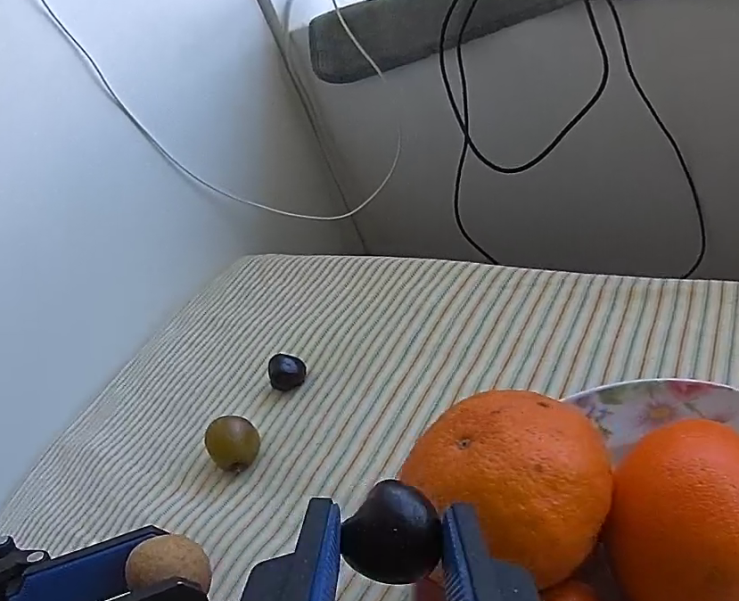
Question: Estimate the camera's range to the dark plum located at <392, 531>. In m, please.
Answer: 0.104 m.

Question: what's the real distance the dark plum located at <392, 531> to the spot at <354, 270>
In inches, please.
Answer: I'd say 13.7 in.

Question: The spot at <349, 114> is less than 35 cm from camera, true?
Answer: no

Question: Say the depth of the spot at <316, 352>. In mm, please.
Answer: The depth is 375 mm.

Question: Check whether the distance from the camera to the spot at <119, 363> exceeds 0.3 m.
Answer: yes

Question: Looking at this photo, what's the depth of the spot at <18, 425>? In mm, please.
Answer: Roughly 392 mm from the viewpoint.

